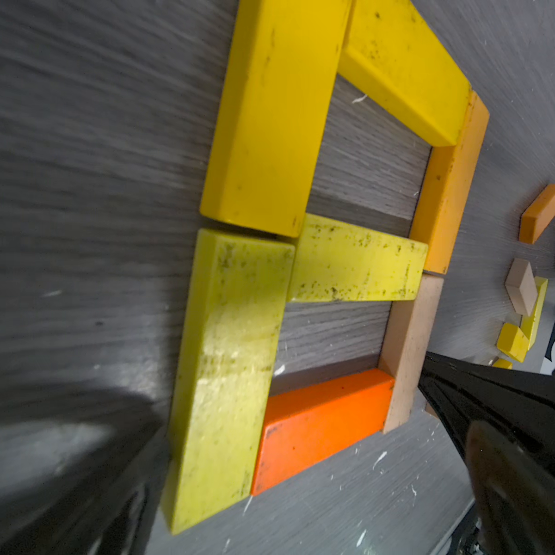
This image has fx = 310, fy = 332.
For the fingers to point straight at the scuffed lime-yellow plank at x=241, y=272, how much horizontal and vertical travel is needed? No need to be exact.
left 20mm, then up 46mm
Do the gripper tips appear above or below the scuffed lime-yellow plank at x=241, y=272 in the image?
below
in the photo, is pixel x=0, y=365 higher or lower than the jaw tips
higher
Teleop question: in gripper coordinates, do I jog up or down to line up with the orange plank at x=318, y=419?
down
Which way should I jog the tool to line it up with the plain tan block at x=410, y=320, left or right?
right
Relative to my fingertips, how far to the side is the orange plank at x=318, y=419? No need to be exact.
right 4mm
